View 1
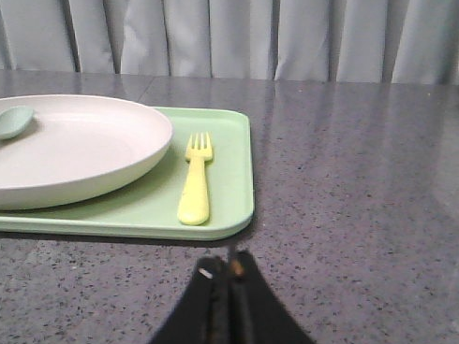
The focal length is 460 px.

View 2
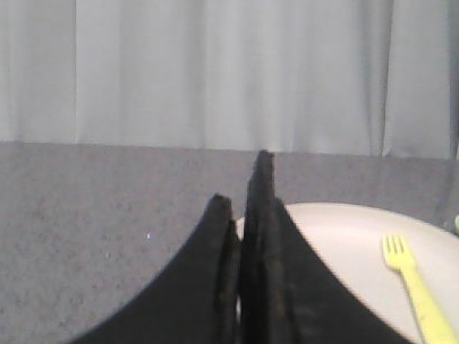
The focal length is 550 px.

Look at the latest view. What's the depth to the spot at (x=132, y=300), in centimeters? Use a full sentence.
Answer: Relative to the camera, the spot at (x=132, y=300) sits at a depth of 8 cm.
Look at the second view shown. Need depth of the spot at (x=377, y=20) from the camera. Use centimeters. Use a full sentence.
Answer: From where the picture was taken, the spot at (x=377, y=20) is about 75 cm away.
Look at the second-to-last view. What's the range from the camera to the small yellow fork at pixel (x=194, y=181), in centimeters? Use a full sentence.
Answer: The range from the camera to the small yellow fork at pixel (x=194, y=181) is 36 cm.
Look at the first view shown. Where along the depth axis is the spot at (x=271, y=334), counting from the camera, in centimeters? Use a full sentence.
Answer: The spot at (x=271, y=334) sits 8 cm from the camera.
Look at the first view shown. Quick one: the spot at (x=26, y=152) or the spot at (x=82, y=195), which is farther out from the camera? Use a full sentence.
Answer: For the spot at (x=82, y=195) versus the spot at (x=26, y=152), the deeper object is the spot at (x=26, y=152).
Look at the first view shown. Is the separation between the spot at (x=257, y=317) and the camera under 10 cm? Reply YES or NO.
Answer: YES.
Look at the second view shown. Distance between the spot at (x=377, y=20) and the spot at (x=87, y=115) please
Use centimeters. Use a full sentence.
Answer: The spot at (x=377, y=20) and the spot at (x=87, y=115) sit about 43 cm from each other.
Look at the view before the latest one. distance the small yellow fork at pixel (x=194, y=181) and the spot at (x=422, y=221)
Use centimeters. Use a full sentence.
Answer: Between the small yellow fork at pixel (x=194, y=181) and the spot at (x=422, y=221), the distance is 17 cm.
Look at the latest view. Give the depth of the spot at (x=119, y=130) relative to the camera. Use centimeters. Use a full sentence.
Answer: The spot at (x=119, y=130) lies at roughly 80 cm from the camera.
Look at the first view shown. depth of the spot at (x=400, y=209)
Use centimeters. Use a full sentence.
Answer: The spot at (x=400, y=209) is at a depth of 35 cm.
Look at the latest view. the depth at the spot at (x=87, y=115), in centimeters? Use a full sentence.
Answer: The distance between the lens and the spot at (x=87, y=115) is 79 cm.
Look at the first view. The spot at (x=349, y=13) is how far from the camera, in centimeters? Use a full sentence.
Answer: The distance from the camera to the spot at (x=349, y=13) is 71 cm.
